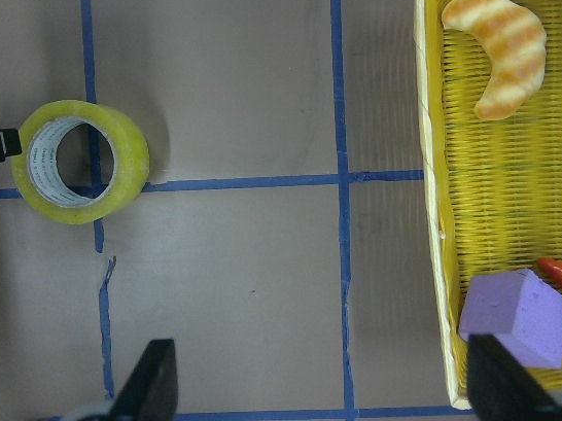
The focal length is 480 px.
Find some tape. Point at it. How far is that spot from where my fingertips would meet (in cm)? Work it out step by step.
Where the fingertips would meet: at (318, 347), depth ~ 16.0 cm
Tape: at (37, 178), depth ~ 43.4 cm
Forward = object depth - fingertip depth = 43.4 - 16.0 = 27.4 cm
Right of the fingertips ~ -23.5 cm
Down from the fingertips ~ -5.5 cm
Distance = sqrt(forward**2 + right**2 + down**2) = sqrt(27.4**2 + (-23.5)**2 + (-5.5)**2) = 36.5 cm
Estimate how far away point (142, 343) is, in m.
0.483
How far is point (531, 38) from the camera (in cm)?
41.1
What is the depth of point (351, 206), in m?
0.468
